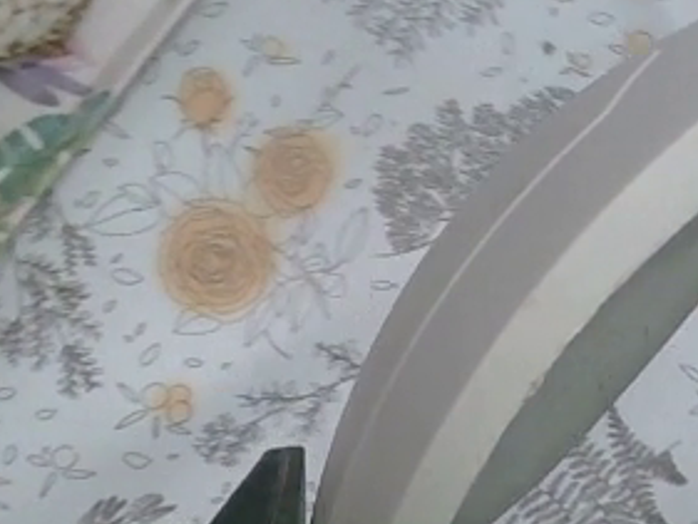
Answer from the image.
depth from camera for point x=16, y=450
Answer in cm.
32.4 cm.
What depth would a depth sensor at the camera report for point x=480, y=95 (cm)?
36.3 cm.
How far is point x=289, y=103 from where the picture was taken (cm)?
35.0 cm.
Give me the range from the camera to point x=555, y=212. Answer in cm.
9.2 cm.
